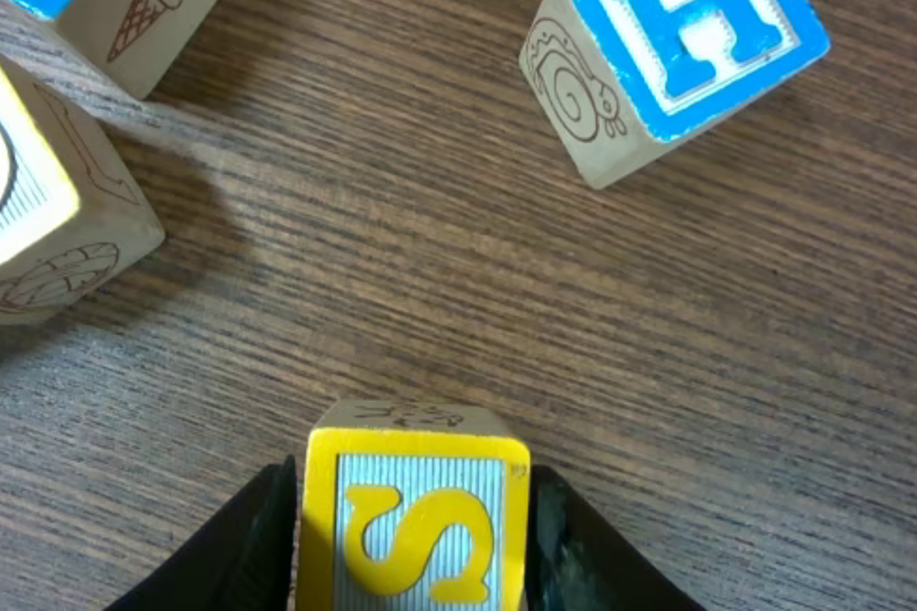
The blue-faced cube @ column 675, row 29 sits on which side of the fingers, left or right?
Going by the photo, right.
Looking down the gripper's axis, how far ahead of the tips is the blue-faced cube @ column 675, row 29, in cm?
About 2.1 centimeters.
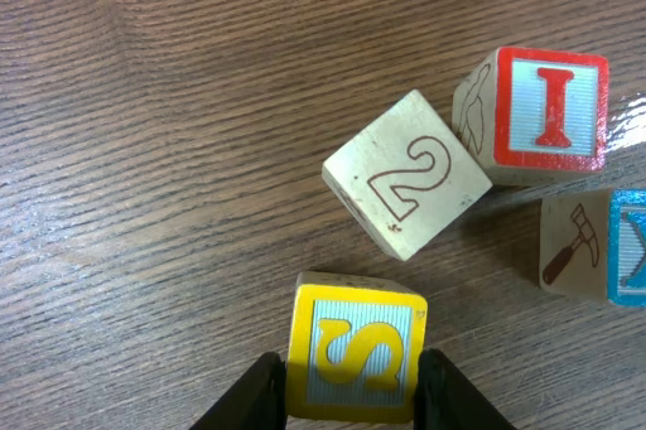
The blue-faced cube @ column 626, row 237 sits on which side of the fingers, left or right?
Going by the photo, right.
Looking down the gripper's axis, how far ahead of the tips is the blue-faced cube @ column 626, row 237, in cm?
About 1.9 centimeters.
